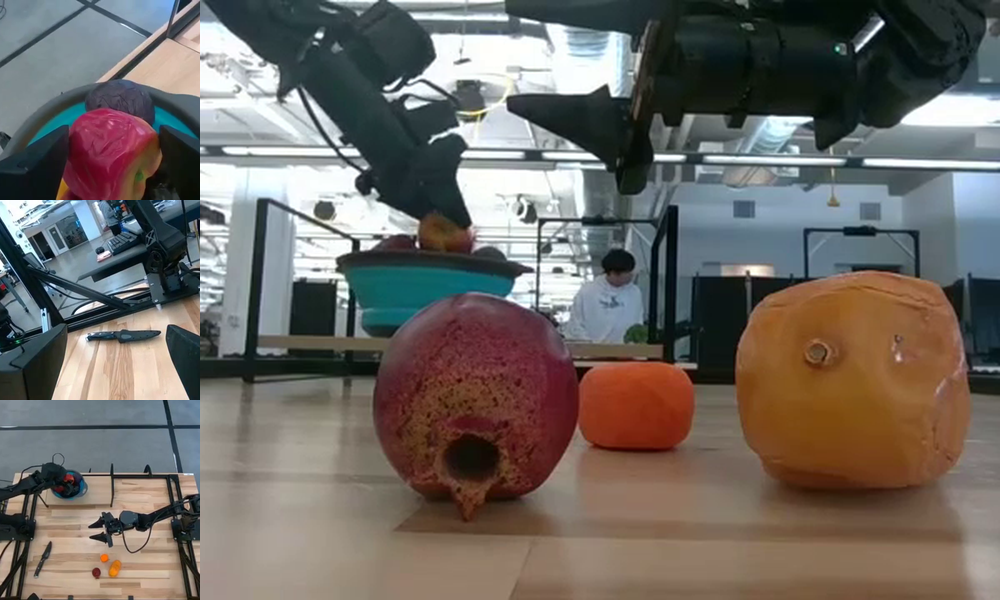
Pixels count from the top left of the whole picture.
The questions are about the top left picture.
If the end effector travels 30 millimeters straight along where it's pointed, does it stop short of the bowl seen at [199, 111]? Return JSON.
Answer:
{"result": true}
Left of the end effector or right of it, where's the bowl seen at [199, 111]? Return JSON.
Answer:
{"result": "right"}
